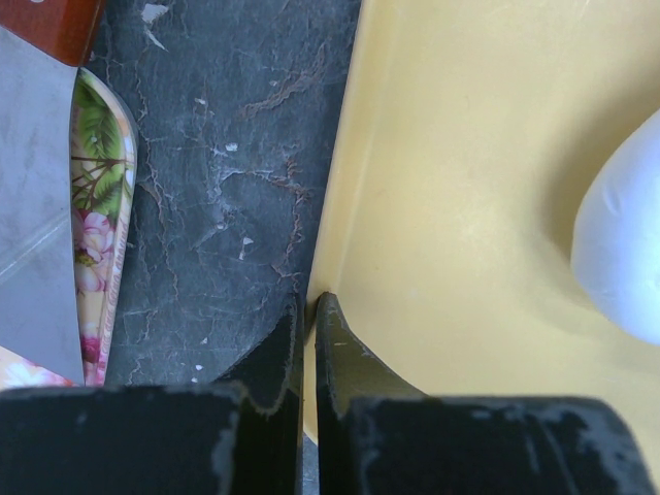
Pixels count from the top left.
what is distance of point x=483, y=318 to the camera about 14.8 cm
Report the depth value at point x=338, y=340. about 10.2 cm
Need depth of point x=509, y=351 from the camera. about 15.2 cm
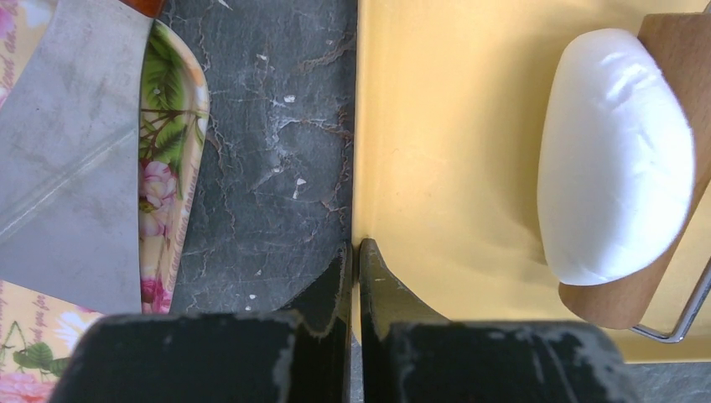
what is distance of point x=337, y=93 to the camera about 12.7 cm
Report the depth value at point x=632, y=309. about 12.8 cm
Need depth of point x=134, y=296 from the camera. about 14.9 cm
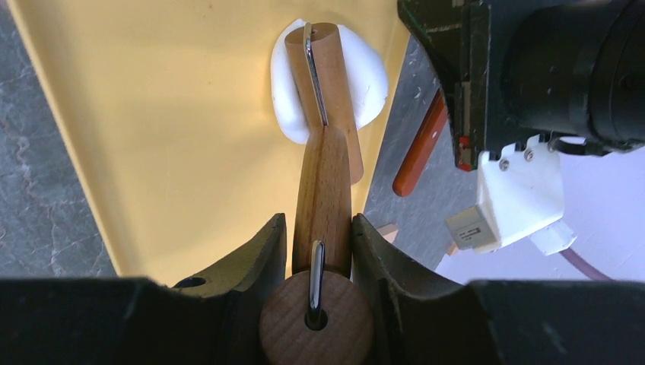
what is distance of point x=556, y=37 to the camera about 13.5 cm
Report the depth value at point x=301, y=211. about 12.9 cm
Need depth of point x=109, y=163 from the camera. about 17.2 cm
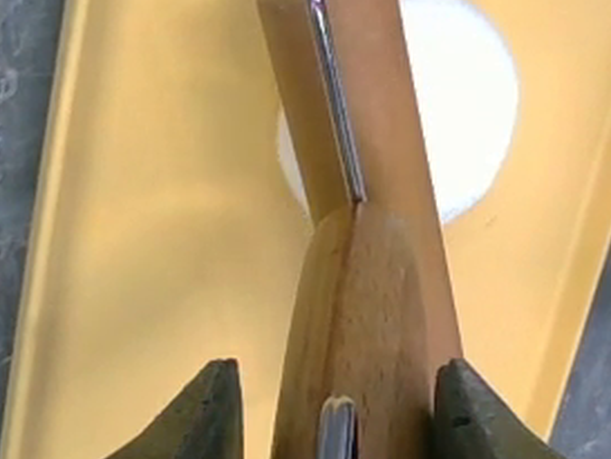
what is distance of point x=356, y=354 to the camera about 13.6 cm
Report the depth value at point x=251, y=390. about 28.2 cm
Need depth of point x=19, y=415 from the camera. about 23.6 cm
